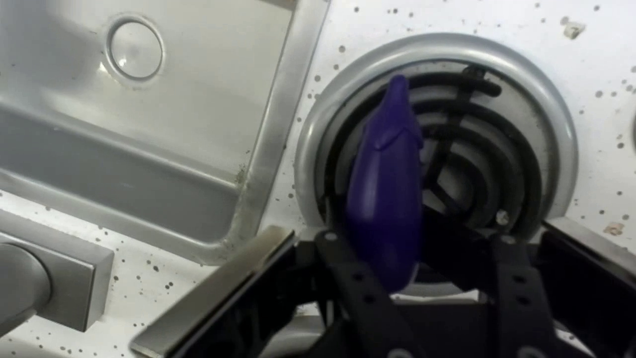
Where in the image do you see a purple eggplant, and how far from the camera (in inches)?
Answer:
[385, 169], 5.3 in
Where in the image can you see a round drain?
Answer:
[135, 49]
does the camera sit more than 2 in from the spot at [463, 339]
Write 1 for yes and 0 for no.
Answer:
1
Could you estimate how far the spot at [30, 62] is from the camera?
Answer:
Around 9.9 in
